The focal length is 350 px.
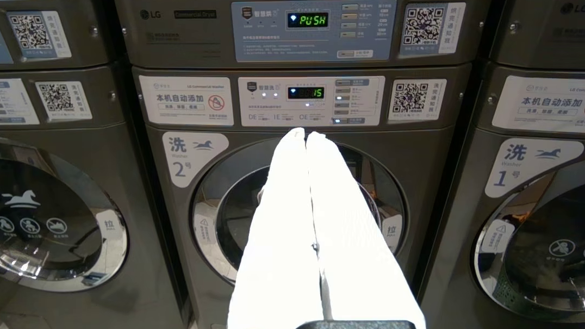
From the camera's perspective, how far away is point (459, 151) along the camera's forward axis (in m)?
0.811

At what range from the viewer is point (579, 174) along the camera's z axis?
0.756 metres

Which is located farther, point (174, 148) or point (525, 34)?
point (174, 148)

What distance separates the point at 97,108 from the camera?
742 mm

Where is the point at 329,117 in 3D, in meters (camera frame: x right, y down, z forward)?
(0.072, -0.095, 0.721)

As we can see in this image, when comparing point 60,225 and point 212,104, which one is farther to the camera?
point 60,225

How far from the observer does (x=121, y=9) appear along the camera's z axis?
629 mm

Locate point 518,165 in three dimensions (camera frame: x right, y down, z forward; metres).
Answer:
(0.464, 0.002, 0.758)

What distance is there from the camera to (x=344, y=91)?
27.17 inches

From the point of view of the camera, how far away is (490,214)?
2.738 ft

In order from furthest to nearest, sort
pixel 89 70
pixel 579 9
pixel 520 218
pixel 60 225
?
pixel 60 225 → pixel 520 218 → pixel 89 70 → pixel 579 9

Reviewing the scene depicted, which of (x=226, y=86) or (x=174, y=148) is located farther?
(x=174, y=148)

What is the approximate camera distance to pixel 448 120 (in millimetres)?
743

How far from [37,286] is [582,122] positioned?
1.443 m

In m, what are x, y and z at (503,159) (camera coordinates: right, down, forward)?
(0.432, -0.011, 0.755)

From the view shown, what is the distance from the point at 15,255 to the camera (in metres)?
0.992

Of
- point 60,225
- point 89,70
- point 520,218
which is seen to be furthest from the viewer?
point 60,225

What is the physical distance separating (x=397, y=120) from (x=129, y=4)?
0.550m

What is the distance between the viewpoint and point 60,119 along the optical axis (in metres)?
0.748

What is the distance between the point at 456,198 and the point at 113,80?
0.807 m

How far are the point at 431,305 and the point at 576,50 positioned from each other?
0.733 m

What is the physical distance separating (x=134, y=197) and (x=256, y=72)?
47.3 centimetres

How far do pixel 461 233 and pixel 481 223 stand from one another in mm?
54
